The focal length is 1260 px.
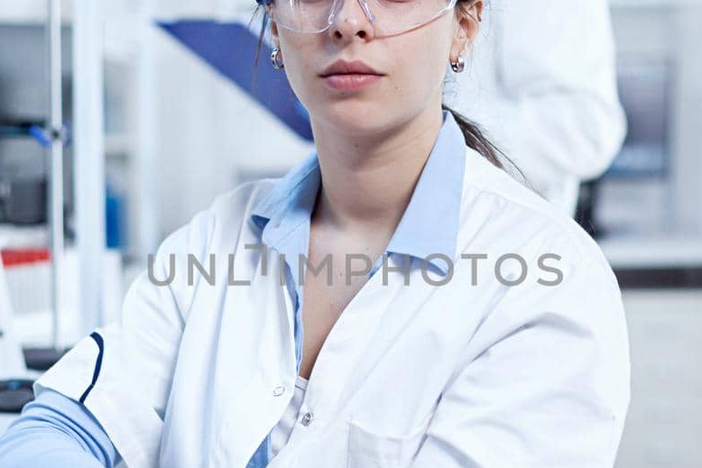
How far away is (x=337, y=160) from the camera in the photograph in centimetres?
122

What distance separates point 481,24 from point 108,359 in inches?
19.8

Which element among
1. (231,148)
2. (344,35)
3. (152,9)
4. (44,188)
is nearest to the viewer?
(344,35)

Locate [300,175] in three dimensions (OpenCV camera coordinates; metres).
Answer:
(-0.05, -0.06, 1.27)

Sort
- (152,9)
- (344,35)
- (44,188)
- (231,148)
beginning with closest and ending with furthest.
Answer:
1. (344,35)
2. (44,188)
3. (152,9)
4. (231,148)

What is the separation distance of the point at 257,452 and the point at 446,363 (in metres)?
0.19

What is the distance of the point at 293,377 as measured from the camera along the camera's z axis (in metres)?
1.12

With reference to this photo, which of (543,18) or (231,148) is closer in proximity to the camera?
(543,18)

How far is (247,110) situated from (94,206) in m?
1.91

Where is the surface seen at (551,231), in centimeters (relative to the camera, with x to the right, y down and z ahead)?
(18, 0, 113)

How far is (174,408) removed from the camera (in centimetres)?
116

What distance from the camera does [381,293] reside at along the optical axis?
1117 mm

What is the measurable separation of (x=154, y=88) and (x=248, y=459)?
267cm

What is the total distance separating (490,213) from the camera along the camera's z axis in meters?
1.17

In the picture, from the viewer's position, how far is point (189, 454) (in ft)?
3.72

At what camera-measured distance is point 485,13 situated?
136cm

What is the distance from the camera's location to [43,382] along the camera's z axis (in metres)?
1.18

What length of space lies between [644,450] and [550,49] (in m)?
1.39

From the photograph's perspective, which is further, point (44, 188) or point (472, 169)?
point (44, 188)

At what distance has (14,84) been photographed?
214cm

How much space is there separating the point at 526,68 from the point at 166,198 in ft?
6.20

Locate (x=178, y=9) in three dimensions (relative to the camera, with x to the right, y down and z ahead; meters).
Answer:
(-0.51, -0.66, 3.74)

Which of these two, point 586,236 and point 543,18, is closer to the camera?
point 586,236
